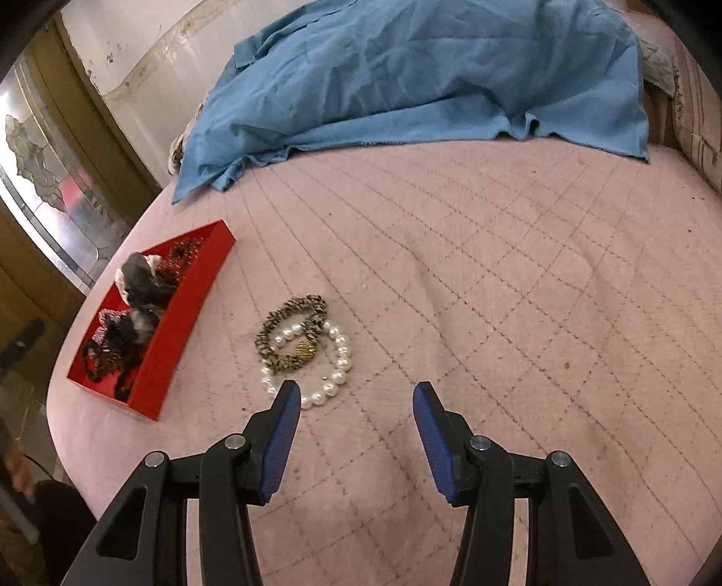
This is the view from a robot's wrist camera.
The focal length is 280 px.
With the spot at pixel <520, 294> set to zero depth, the spot at pixel <505, 163> sits at 10.6 centimetres.
The photo places the spot at pixel <336, 159> at a depth of 39.9 centimetres.
Of the spot at pixel <272, 177> and the spot at pixel <583, 304>, the more distant from the viewpoint is the spot at pixel <272, 177>.
The camera's distance to the spot at pixel <538, 177> comes out to 24.8 centimetres.
From the spot at pixel <538, 177> to the spot at pixel <272, 177> it is 39.7 centimetres.
A string stretched from the spot at pixel <505, 163> to the spot at pixel <583, 304> would measure 20.7 centimetres.
From where the picture was taken, the spot at pixel <418, 228> is about 24.5 centimetres away.
The 3D distance between the spot at pixel <520, 294> and the spot at pixel <418, 228> comes to 10.9 centimetres.
